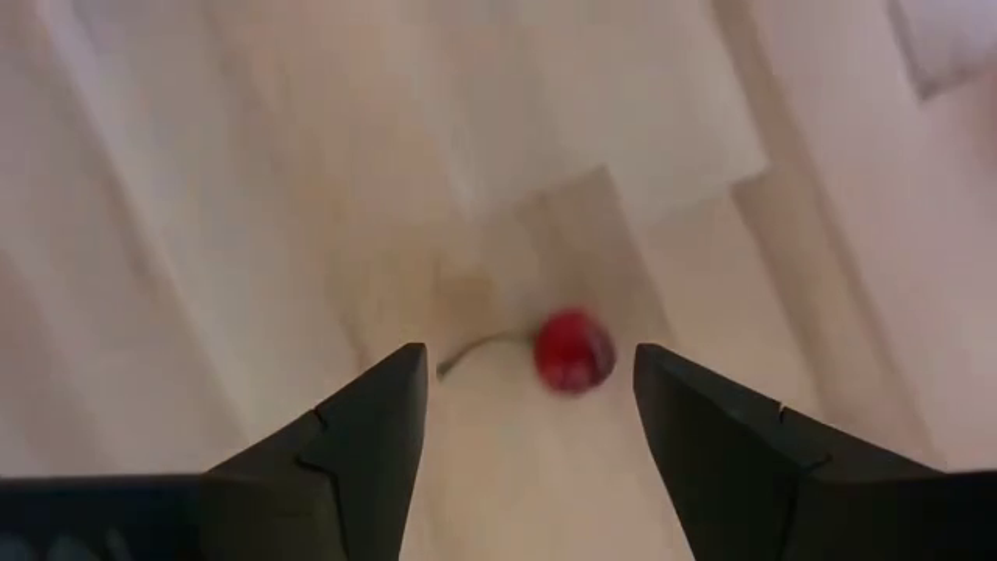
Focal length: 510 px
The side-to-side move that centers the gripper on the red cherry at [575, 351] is 1.0 centimetres to the right.
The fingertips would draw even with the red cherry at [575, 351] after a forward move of 2.5 centimetres.
